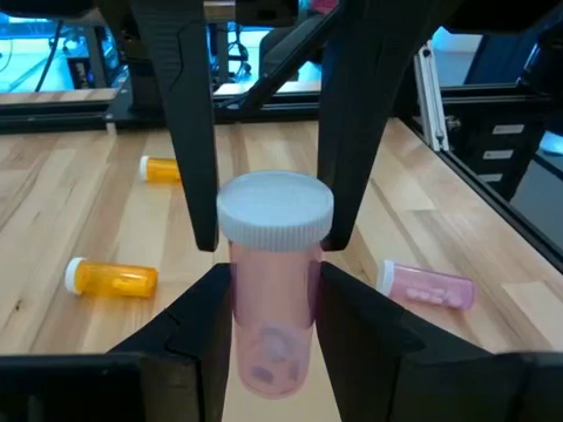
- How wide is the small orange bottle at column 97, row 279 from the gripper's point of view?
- Around 2.2 centimetres, I'd say.
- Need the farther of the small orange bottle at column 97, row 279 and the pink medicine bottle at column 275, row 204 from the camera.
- The small orange bottle, I'd say.
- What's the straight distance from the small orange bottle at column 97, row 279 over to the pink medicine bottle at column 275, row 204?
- Around 23.2 centimetres, point to point.
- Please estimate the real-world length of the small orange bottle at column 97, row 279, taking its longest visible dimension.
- That's around 6.7 centimetres.
